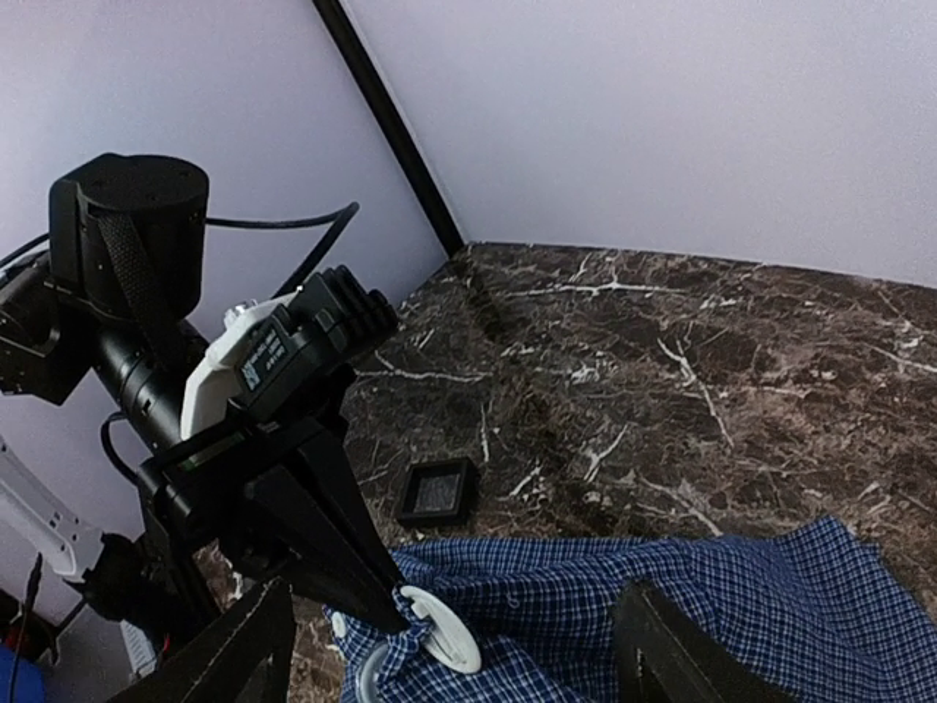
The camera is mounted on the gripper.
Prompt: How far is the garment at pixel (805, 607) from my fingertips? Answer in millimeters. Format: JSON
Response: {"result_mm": 270}

